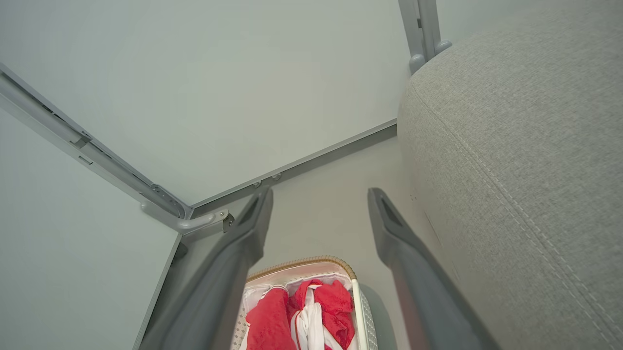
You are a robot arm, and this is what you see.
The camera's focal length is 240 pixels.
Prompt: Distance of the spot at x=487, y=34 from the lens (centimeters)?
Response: About 31.8 centimeters.

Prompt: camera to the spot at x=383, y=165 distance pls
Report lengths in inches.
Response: About 28.6 inches.

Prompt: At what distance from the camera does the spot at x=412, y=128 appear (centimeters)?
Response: About 35.0 centimeters.

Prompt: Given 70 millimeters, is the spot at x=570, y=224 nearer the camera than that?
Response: No.

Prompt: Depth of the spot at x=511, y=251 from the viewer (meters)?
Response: About 0.186 meters.

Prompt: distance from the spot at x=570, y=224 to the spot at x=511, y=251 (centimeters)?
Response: About 4.5 centimeters.

